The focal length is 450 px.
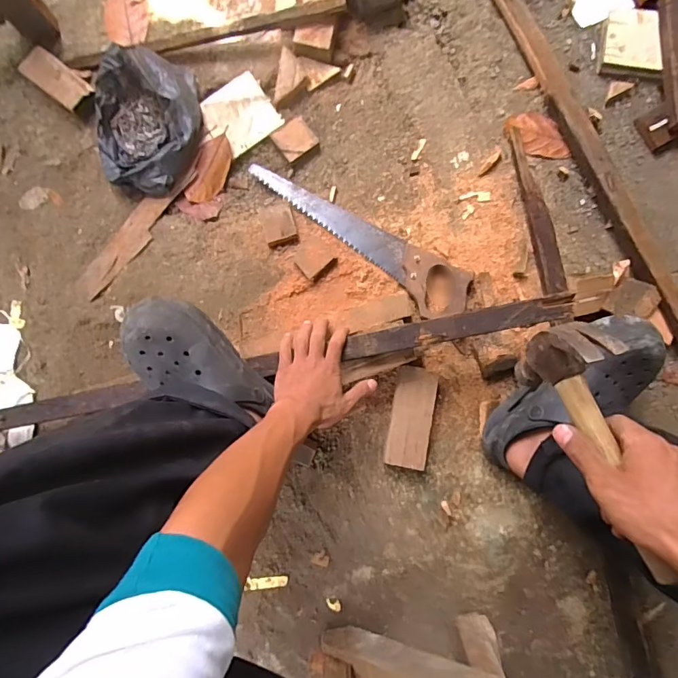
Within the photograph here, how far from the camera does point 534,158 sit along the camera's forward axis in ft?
2.40

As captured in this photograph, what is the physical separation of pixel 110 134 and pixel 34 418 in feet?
1.55

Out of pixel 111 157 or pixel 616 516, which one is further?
pixel 111 157

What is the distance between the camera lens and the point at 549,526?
691mm

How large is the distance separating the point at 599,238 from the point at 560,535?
46.6 cm

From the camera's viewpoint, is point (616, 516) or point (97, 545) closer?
point (97, 545)

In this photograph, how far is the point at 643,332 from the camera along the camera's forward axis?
1.850 ft

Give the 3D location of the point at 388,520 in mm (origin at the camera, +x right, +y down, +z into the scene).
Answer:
(76, 281, 701)

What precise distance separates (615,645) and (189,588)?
2.356ft

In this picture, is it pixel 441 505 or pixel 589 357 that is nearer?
pixel 589 357

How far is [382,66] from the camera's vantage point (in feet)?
2.48

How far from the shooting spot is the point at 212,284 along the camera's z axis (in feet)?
2.45

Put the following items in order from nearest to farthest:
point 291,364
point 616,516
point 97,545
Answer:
point 97,545
point 616,516
point 291,364

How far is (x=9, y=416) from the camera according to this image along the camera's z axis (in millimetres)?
671

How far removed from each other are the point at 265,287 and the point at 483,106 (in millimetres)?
462

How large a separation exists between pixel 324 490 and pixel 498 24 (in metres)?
0.82

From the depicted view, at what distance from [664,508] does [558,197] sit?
21.59 inches

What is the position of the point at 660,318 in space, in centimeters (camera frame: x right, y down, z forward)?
(48.6, -3.1, 68.4)

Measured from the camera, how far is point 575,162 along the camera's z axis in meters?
0.72

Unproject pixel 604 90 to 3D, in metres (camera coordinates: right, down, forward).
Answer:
(0.426, -0.398, 0.727)

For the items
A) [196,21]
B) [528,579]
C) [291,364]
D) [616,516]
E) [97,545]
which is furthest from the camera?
[196,21]

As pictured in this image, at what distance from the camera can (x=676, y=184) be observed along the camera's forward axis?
0.72 metres

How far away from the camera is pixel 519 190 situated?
722 millimetres
